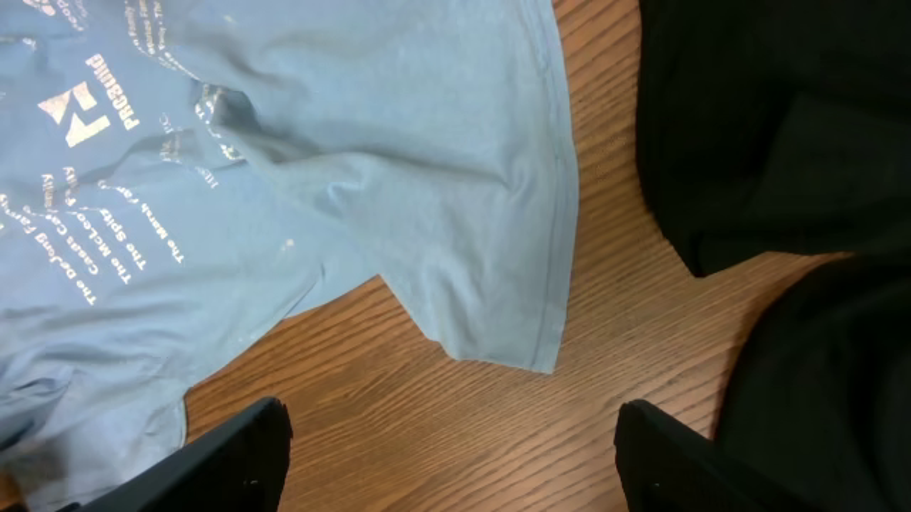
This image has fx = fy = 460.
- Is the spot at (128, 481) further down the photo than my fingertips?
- Yes.
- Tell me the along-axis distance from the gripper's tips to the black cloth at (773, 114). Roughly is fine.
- 20 centimeters along the approach axis.
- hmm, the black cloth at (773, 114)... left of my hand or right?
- Right, I think.
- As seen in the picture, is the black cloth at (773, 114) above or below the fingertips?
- The black cloth at (773, 114) appears above the fingertips in the picture.
